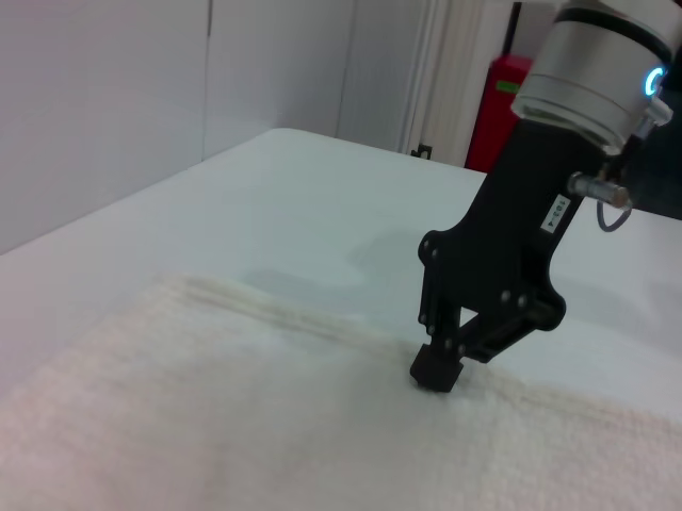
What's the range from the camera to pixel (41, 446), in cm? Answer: 28.1 cm.
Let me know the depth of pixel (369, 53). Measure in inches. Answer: About 41.2 in.
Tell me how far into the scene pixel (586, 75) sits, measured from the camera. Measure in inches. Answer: It's 11.7 in away.
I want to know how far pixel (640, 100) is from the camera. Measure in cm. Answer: That's 29.9 cm.
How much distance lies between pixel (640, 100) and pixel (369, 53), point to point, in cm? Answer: Estimated: 79.6 cm.
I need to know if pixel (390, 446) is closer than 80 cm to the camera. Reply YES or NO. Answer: YES
